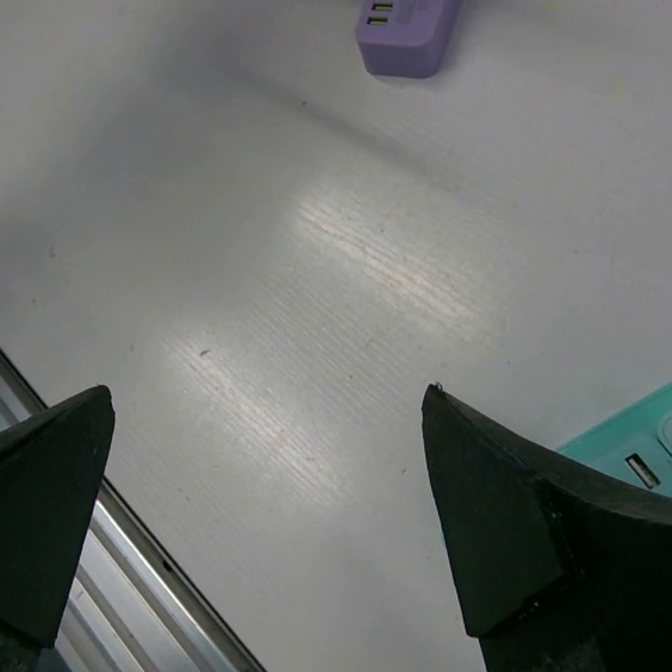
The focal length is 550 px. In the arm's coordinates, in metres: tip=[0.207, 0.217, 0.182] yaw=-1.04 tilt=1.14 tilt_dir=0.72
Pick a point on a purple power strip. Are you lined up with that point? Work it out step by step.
Purple power strip: at (402, 34)
Going straight down, the gripper lands at: (399, 431)
Offset right in the image: about 0.019 m
Offset up in the image: about 0.226 m
Image right, in the arm's axes = (cos(yaw), sin(yaw)) = (cos(-1.04), sin(-1.04)) = (0.506, -0.862)
Image up, in the arm's axes = (-sin(yaw), cos(yaw)) = (0.862, 0.506)
Move = offset right * image right + offset up * image up = 0.019 * (0.506, -0.862) + 0.226 * (0.862, 0.506) = (0.204, 0.098) m
Goal = tip + move = (0.207, 0.217) + (0.204, 0.098) = (0.411, 0.315) m
Length of the move = sqrt(0.204^2 + 0.098^2) = 0.226 m
Lined up (within 0.02 m)? 0.226 >= 0.02, so no
